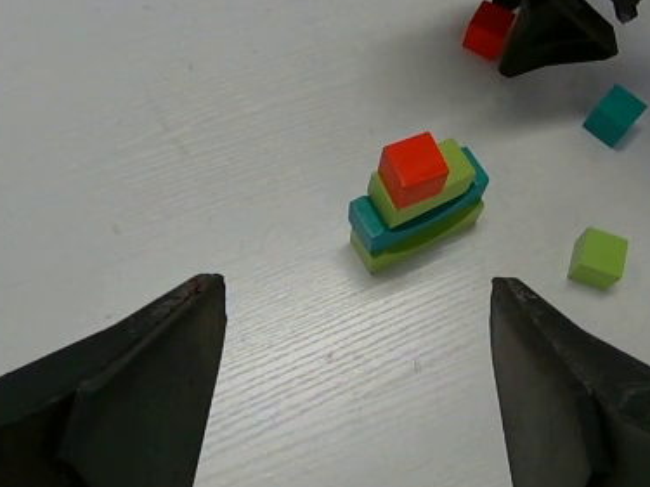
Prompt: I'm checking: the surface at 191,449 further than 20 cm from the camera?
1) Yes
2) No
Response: 2

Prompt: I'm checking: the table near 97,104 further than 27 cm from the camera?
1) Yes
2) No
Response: 1

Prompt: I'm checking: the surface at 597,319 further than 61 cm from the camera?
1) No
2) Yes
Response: 1

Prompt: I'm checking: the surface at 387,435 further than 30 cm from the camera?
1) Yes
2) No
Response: 1

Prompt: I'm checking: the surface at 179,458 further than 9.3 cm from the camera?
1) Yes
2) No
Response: 1

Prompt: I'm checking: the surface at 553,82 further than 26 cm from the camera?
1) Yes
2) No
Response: 1

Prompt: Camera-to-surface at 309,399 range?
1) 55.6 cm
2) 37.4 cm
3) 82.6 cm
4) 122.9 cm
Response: 2

